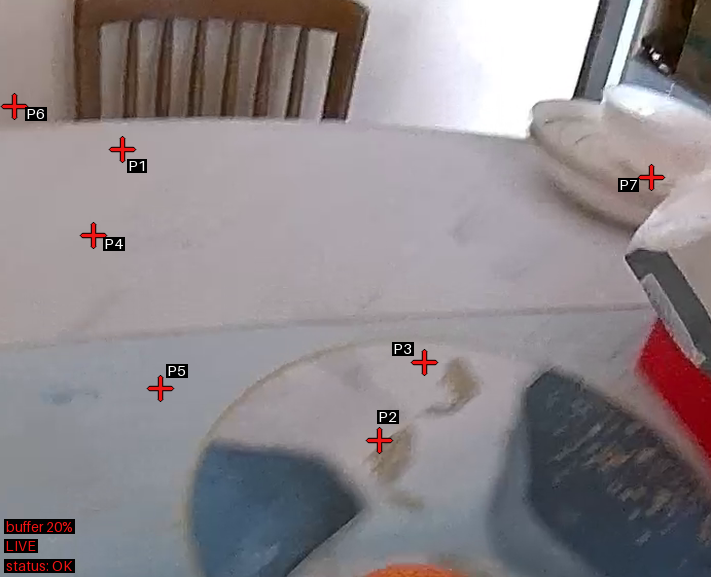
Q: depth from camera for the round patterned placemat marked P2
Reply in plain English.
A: Estimated at 0.346 m.
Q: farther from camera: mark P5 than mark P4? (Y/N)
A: N
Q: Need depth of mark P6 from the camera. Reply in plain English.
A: Roughly 1.180 m from the viewpoint.
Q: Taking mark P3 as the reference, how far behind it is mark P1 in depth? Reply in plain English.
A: It's 0.180 m farther away.
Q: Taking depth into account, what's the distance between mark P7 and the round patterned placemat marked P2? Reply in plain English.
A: It comes to 0.385 m.
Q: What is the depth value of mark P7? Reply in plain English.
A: That's 0.603 m.
